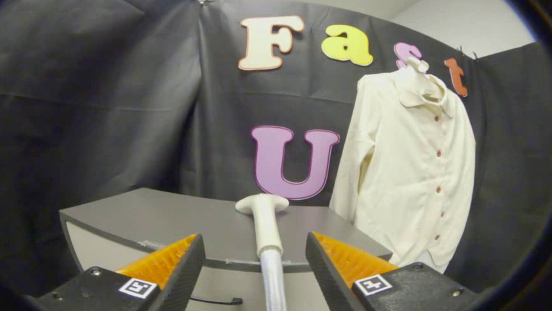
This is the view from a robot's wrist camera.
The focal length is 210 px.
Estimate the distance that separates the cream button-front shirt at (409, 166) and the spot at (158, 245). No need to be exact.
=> They're about 49 cm apart.
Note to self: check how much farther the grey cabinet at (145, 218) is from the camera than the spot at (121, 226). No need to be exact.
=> Roughly 6 cm.
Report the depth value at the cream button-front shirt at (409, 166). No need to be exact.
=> Around 40 cm.
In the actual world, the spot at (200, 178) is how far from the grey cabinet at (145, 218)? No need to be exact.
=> Roughly 38 cm.
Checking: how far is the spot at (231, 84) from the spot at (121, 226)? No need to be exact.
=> Approximately 67 cm.
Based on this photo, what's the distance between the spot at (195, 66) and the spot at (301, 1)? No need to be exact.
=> About 68 cm, straight-line.
